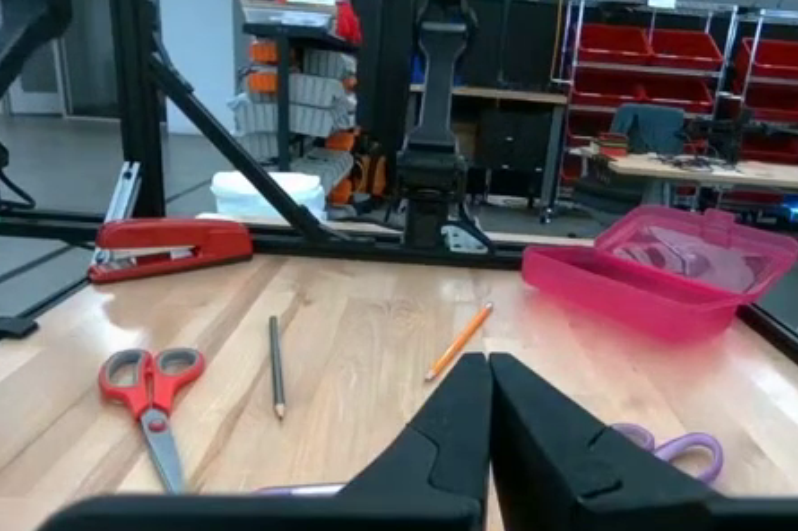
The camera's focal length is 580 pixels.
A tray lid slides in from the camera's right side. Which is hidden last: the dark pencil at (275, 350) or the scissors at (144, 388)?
the scissors

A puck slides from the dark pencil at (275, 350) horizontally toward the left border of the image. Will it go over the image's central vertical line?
no

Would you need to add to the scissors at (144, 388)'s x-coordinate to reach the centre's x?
yes

